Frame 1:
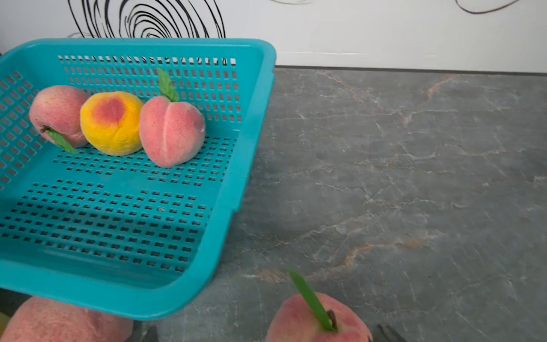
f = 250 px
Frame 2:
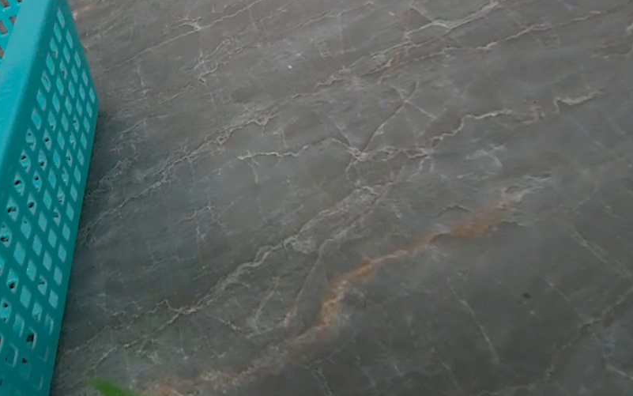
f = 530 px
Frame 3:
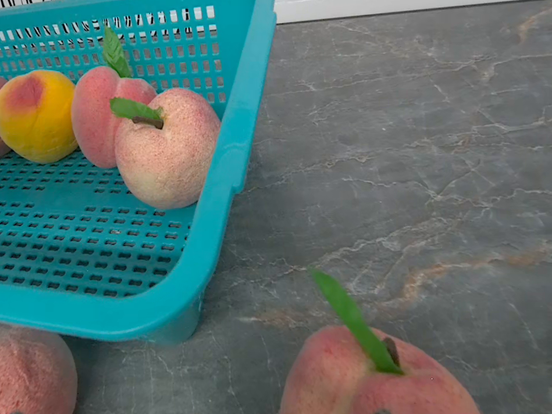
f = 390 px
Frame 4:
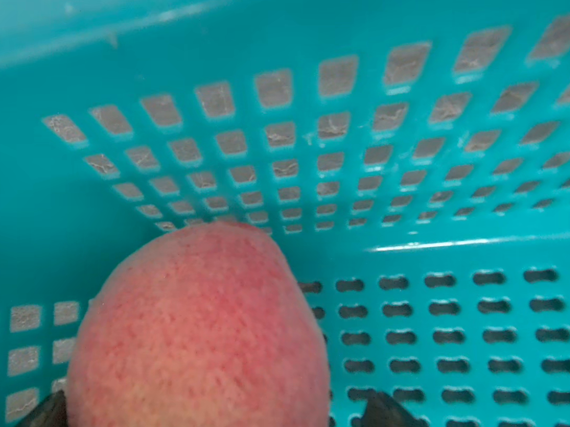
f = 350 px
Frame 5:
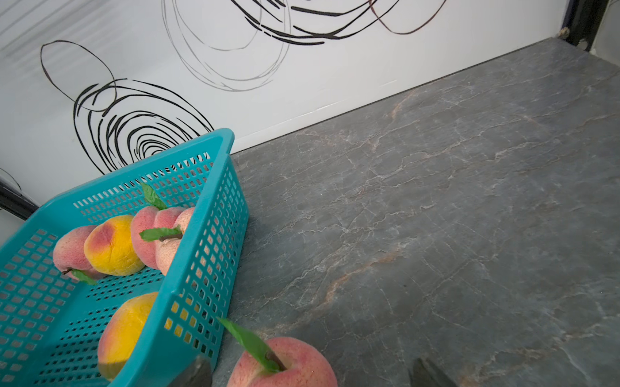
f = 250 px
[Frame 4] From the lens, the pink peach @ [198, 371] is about 7 cm away.
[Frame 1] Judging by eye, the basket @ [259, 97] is 22 cm from the camera.
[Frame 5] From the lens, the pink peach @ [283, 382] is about 13 cm away.
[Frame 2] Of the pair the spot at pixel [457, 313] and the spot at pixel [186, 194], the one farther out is the spot at pixel [186, 194].
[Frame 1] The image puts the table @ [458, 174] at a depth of 29 cm.
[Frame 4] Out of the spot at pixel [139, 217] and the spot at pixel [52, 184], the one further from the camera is the spot at pixel [139, 217].
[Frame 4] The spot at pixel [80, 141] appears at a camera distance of 7 cm.
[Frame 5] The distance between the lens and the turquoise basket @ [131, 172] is 34 cm.
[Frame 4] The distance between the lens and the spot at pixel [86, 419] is 7 cm.
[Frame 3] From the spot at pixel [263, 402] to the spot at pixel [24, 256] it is 20 cm.
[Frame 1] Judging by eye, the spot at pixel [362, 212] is 27 cm from the camera.
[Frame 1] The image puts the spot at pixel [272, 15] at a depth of 42 cm.
